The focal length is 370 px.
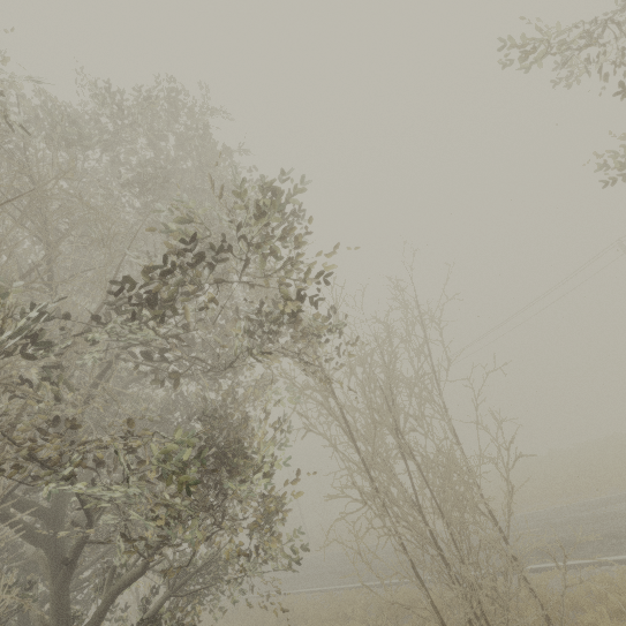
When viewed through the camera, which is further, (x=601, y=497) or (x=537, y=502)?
(x=537, y=502)

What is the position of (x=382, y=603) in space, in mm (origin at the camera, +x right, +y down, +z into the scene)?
(2722, 11356, 14642)

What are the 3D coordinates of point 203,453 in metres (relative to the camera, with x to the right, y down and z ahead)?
(-1.45, 1.85, 4.96)

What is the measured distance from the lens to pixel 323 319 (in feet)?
20.4

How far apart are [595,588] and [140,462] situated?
1223 centimetres

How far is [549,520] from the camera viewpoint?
17030 mm

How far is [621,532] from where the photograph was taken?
12922 millimetres

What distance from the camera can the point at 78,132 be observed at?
816cm

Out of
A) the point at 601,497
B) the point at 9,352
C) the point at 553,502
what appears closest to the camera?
the point at 9,352

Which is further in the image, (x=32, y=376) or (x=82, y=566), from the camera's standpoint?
(x=82, y=566)

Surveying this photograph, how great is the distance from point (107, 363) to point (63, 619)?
501 cm

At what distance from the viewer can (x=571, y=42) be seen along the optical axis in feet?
18.1

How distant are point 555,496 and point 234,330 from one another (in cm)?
2409

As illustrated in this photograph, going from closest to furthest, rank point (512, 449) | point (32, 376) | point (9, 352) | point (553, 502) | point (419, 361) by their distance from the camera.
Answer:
1. point (9, 352)
2. point (32, 376)
3. point (419, 361)
4. point (553, 502)
5. point (512, 449)

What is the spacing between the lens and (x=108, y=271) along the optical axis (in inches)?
407

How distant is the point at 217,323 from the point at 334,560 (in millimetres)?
24961

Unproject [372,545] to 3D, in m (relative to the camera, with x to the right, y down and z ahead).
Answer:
(4.39, 16.91, 27.16)

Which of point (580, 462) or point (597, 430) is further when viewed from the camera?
point (597, 430)

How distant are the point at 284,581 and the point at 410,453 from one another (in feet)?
77.3

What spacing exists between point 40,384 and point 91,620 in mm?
5357
